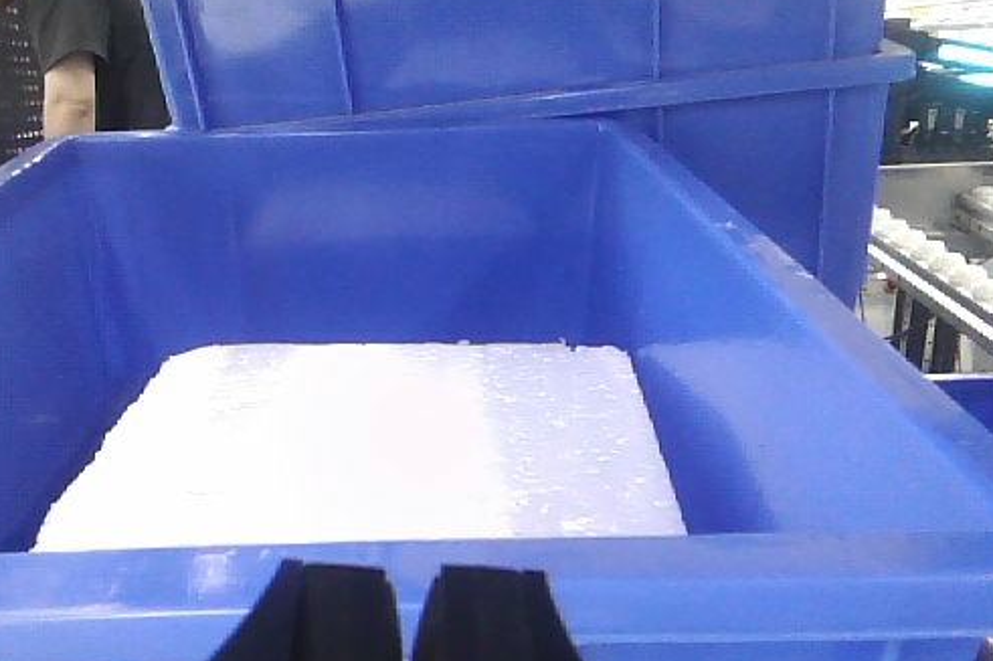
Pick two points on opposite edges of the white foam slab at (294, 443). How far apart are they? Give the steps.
Real size: about 24.2 cm
Endpoints: (99, 449), (655, 434)
Size in pixels = sqrt((655 - 99)^2 + (449 - 434)^2) = 556 px
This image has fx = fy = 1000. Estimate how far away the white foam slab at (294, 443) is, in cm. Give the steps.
Depth = focal length * real size / size in pixels = 1000 * 24.2 / 556 = 43.5 cm
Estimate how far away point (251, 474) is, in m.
0.414
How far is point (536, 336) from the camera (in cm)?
65.3
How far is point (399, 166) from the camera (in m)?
0.616
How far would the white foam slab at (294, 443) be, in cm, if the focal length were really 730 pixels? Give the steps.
Depth = focal length * real size / size in pixels = 730 * 24.2 / 556 = 31.8 cm
